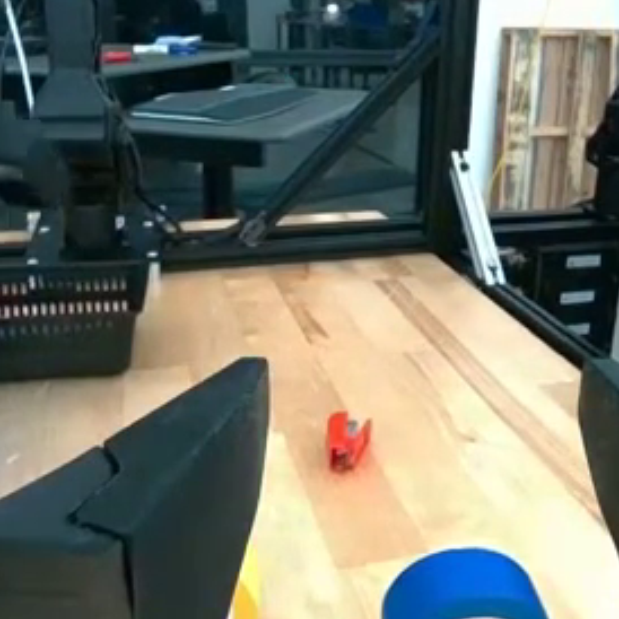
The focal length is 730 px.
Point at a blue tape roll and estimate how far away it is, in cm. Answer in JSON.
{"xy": [466, 583], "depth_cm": 26.4}
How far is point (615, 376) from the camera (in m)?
0.097
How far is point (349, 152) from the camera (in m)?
0.771
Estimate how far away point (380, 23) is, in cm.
362.9
